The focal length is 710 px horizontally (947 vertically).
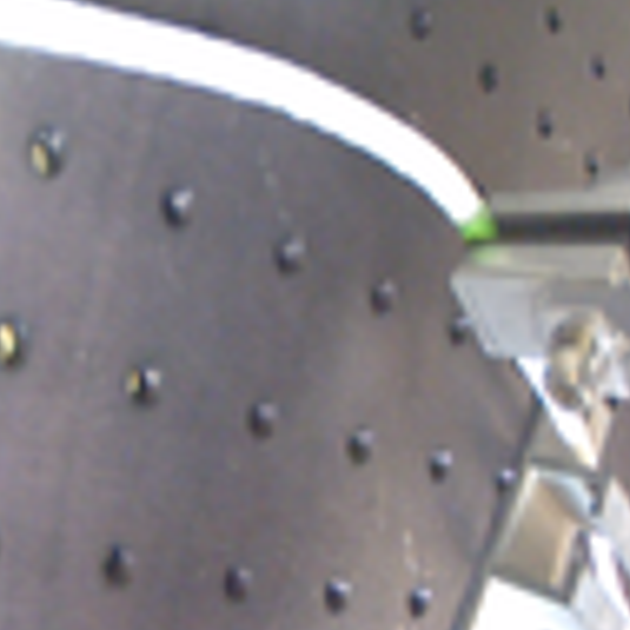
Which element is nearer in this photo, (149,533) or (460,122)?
(149,533)

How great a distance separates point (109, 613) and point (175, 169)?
0.062m

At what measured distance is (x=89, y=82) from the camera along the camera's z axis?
0.384 feet

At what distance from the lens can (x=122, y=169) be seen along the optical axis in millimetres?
121

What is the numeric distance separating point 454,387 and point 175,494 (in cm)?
7.3

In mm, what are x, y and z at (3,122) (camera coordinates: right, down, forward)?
(-52, -24, 109)

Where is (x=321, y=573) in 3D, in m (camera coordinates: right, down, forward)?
(0.001, 0.041, 0.147)

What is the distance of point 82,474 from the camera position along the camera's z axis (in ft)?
0.386

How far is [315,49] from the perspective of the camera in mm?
144

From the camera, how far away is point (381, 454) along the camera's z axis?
6.13 inches

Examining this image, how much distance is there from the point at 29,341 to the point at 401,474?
8.6cm

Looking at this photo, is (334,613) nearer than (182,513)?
No

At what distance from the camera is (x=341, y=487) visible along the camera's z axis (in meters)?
0.150

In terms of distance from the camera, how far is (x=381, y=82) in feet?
0.508

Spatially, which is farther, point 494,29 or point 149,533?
point 494,29

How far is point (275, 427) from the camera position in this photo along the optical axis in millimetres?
140

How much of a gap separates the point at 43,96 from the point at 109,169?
0.015 m

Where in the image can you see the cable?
(189, 56)
